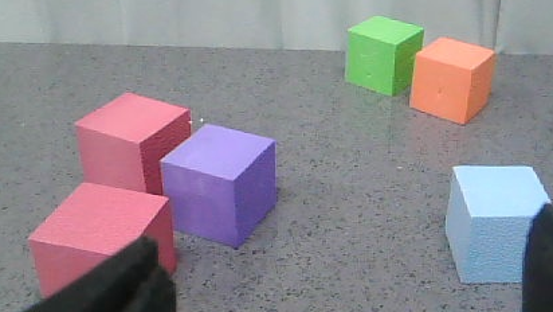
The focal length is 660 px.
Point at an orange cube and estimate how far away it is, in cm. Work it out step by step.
Location: (453, 71)
Opposite edges: (442, 117), (461, 41)
Span in the image = sqrt((461 - 442)^2 + (117 - 41)^2) = 78 px
True span ≈ 7.9 cm
Distance from the camera = focal length * true span / span in the image = 660 * 7.9 / 78 = 66.8 cm
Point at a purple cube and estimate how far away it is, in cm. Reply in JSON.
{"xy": [220, 172], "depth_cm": 45.5}
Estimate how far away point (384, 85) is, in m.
0.69
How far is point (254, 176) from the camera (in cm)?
47.8
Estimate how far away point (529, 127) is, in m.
0.66
